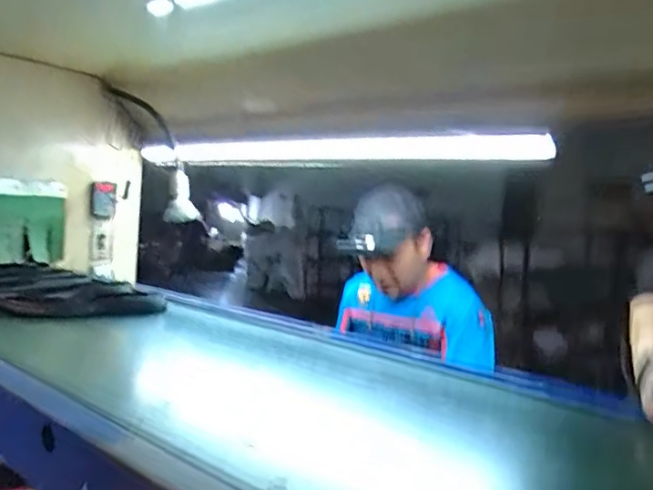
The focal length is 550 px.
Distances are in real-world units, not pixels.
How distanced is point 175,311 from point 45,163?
0.860 m

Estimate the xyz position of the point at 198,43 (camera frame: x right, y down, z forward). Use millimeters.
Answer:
(-350, -550, 1511)

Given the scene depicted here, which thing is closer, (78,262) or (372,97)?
(372,97)

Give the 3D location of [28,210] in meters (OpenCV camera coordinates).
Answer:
(-0.754, -0.087, 1.406)

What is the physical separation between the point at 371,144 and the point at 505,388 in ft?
1.800

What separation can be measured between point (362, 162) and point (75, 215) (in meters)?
0.931

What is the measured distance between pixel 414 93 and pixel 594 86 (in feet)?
1.154

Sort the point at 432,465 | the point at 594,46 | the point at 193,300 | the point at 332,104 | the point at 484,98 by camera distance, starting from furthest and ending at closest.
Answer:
the point at 332,104, the point at 193,300, the point at 484,98, the point at 594,46, the point at 432,465

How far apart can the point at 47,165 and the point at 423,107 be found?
116.4cm

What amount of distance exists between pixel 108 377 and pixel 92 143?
96.3 centimetres

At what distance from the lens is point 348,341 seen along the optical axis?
87.3 centimetres

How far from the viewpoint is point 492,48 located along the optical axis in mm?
876

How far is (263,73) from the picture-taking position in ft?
4.614

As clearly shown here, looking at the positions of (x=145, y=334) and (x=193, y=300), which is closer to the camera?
(x=145, y=334)

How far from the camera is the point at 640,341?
81.1 cm

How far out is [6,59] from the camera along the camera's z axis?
1614 millimetres

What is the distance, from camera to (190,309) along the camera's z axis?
3.566ft

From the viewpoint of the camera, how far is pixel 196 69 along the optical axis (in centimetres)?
153.0

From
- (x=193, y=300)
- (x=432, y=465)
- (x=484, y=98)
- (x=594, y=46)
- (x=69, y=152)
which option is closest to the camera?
(x=432, y=465)

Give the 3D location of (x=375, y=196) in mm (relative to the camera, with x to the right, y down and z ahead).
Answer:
(121, -120, 1361)

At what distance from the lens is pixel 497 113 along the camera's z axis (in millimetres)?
994

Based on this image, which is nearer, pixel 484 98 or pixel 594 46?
pixel 594 46

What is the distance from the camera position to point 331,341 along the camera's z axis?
86.6cm
